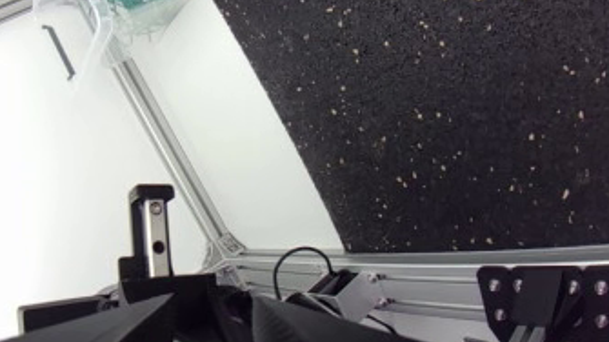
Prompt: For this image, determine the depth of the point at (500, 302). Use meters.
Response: approx. 0.380 meters

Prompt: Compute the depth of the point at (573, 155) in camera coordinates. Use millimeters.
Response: approx. 299 millimeters

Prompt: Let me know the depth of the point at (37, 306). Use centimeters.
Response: approx. 16.9 centimeters

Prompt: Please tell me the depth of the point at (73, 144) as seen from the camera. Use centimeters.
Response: approx. 72.5 centimeters

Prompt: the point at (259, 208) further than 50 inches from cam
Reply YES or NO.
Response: NO

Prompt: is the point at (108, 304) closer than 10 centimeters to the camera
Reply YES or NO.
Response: NO

